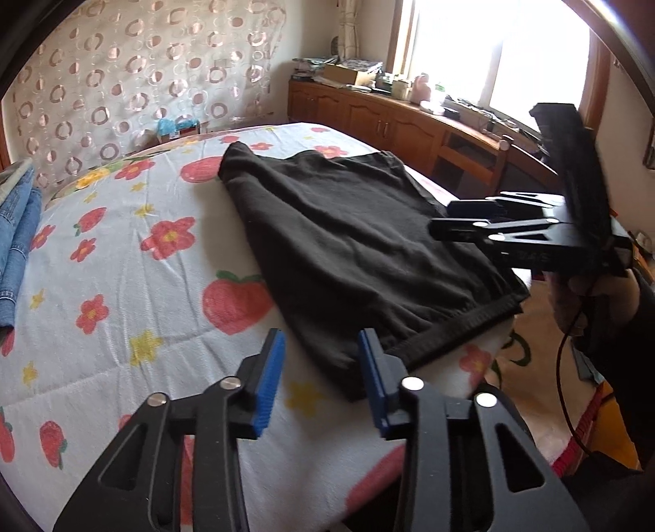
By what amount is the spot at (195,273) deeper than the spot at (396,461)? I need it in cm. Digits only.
7.0
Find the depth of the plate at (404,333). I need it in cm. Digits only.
not found
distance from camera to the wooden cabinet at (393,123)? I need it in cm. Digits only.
118.5
